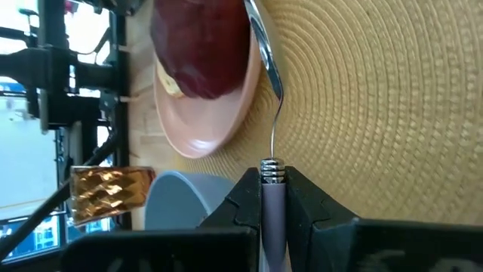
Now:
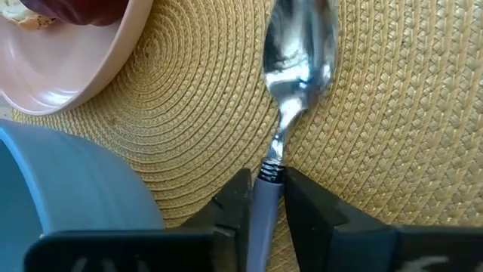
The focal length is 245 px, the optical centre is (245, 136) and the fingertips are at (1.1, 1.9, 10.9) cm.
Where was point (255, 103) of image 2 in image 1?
[347, 146]
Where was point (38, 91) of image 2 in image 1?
[191, 141]
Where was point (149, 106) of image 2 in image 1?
[264, 148]
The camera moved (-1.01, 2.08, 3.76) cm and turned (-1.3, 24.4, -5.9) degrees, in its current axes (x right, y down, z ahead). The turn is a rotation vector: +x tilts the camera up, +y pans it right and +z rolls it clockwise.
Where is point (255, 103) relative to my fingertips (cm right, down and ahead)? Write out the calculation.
Same point in image 1: (347, 146)
Lens distortion: small
Without the rotation = (347, 146) rotated by (1.3, -24.4, 5.9) degrees = (236, 144)
Parallax in y = 144 − 103 = 41 px
Pixels from centre = 144 − 136 = 8 px
Depth = (focal length × move down − pixels from centre × move ahead) / parallax = (245 × 2.08 − 8 × 3.76) / 41 = (509.6 − 30.08) / 41 = 479.52 / 41 = 11.7 cm
Right of the camera = (x − centre x) × depth / focal length = (255 − 245) × 11.7 / 245 = 0.5 cm
Down from the camera = (y − centre y) × depth / focal length = (103 − 136) × 11.7 / 245 = -1.6 cm
From the fingertips = (right, down, depth) − fingertips = (0.5, -1.6, 11.7) − (1.1, 1.9, 10.9) = (-0.6, -3.5, 0.8) cm
Between the fingers? no
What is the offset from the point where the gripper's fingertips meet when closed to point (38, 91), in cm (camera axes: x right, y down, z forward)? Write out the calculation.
Same point in image 1: (191, 141)
Lens distortion: small
Without the rotation = (191, 141) rotated by (1.3, -24.4, 5.9) degrees = (62, 123)
Parallax in y = 123 − 91 = 32 px
Pixels from centre = 123 − 136 = -13 px
Depth = (focal length × move down − pixels from centre × move ahead) / parallax = (245 × 2.08 − (-13) × 3.76) / 32 = (509.6 − (-48.88)) / 32 = 558.48 / 32 = 17.5 cm
Right of the camera ≈ -15.0 cm
Down from the camera ≈ -3.3 cm
From the fingertips = (right, down, depth) − fingertips = (-15.0, -3.3, 17.5) − (1.1, 1.9, 10.9) = (-16.1, -5.2, 6.6) cm
Between the fingers? no
